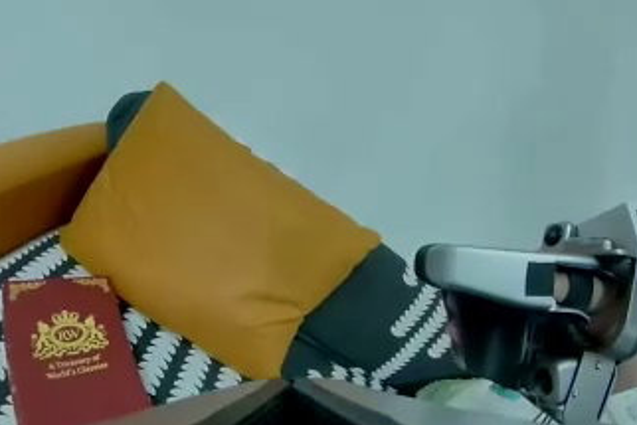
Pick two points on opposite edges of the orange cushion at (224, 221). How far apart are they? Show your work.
Physical size ~ 32.2 cm
Edges: (156, 318), (266, 164)
Size in pixels = sqrt((266 - 156)**2 + (318 - 164)**2) = 189 px
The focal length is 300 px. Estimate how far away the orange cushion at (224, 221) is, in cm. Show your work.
Distance from the camera = focal length * physical size / size in pixels = 300 * 32.2 / 189 = 51.1 cm
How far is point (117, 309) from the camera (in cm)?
42.1
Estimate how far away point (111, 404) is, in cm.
31.7
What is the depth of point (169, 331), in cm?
50.5
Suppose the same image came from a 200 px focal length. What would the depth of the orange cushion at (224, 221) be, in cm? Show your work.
Distance from the camera = focal length * physical size / size in pixels = 200 * 32.2 / 189 = 34.1 cm
